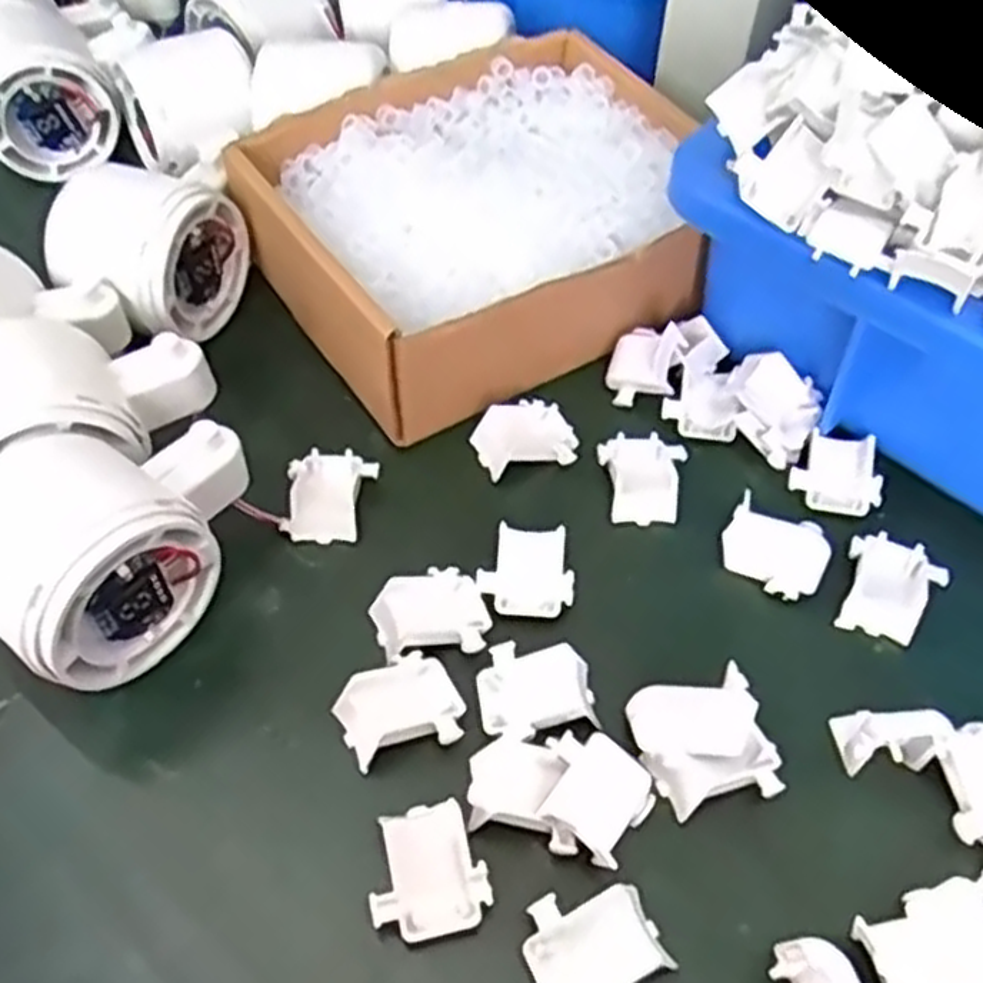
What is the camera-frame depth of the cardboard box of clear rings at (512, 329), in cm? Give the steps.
Edge pixels: (289, 311), (696, 122)
True size parallel to the image plane: about 17.5 cm
Size in pixels = sqrt((696 - 289)^2 + (311 - 122)^2) = 449 px
Focal length: about 970 px
Depth = focal length * true size / size in pixels = 970 * 17.5 / 449 = 37.8 cm
